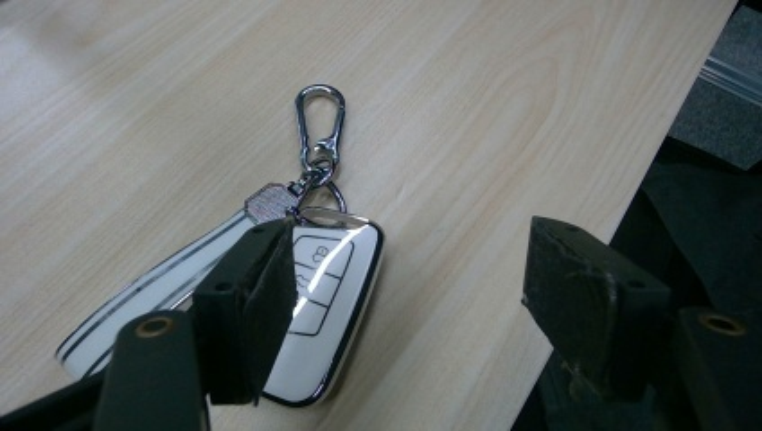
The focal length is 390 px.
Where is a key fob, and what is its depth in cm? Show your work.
Location: (336, 252)
Edges: (307, 405), (343, 214)
Apparent size = √((343 − 307)² + (405 − 214)²) = 194 px
True size ≈ 6.6 cm
Depth = focal length × true size ÷ apparent size = 390 × 6.6 ÷ 194 = 13.3 cm
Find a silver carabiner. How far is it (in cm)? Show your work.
Location: (318, 157)
Edges: (301, 135), (340, 135)
Apparent size = 340 − 301 = 39 px
True size ≈ 1.7 cm
Depth = focal length × true size ÷ apparent size = 390 × 1.7 ÷ 39 = 17.0 cm
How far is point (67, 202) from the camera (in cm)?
15.4
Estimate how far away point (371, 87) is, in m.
0.182
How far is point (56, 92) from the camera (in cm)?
17.3
